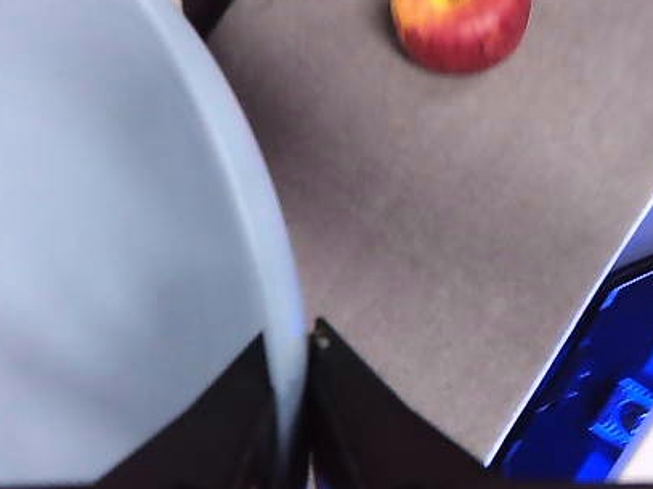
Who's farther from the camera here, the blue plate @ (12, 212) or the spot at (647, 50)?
spot at (647, 50)

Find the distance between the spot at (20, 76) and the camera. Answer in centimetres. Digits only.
17.7

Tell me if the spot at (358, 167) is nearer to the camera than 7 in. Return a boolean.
False

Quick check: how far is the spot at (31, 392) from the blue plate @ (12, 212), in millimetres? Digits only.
49

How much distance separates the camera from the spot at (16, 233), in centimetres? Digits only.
19.1

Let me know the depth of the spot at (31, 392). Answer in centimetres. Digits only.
19.6

